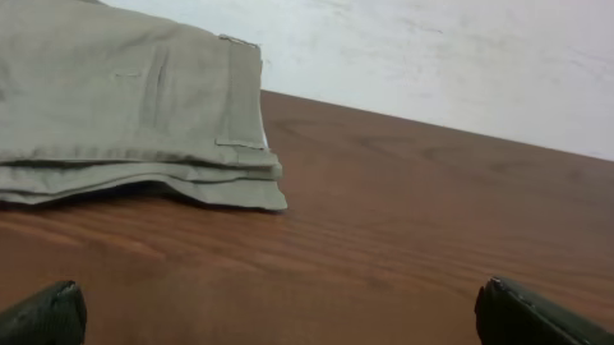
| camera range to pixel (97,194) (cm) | 34.0 |
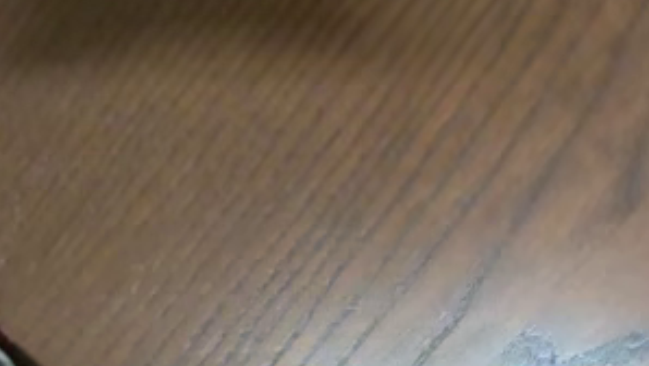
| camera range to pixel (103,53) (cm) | 19.9 |
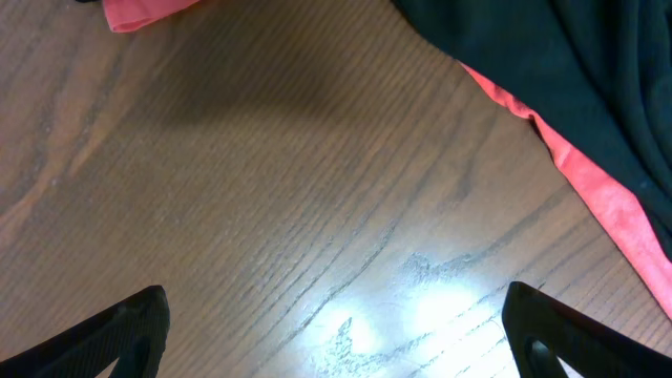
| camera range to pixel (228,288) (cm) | 20.6 |
